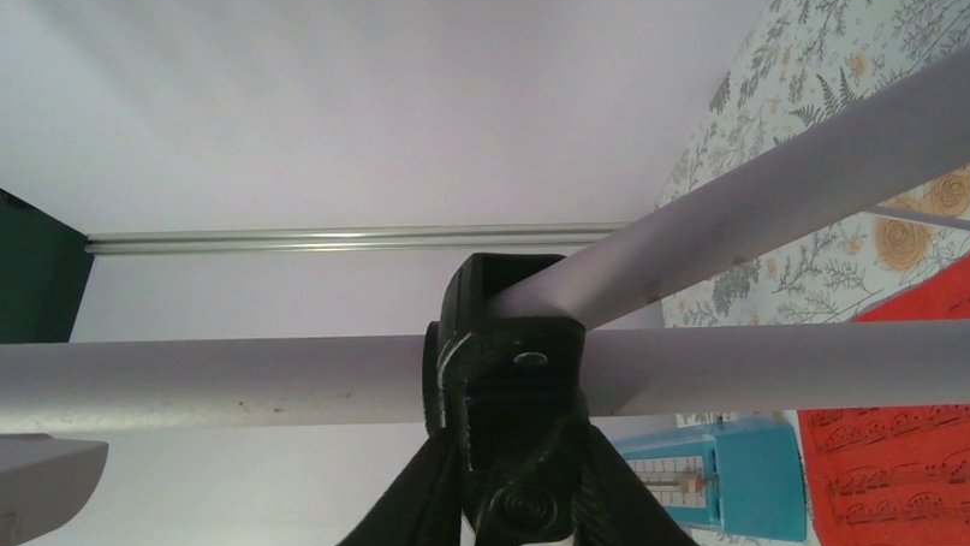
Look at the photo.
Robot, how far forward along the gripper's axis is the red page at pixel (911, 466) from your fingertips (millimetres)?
159 millimetres
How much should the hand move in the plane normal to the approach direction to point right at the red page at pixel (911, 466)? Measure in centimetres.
23.0 centimetres right, 16.0 centimetres down
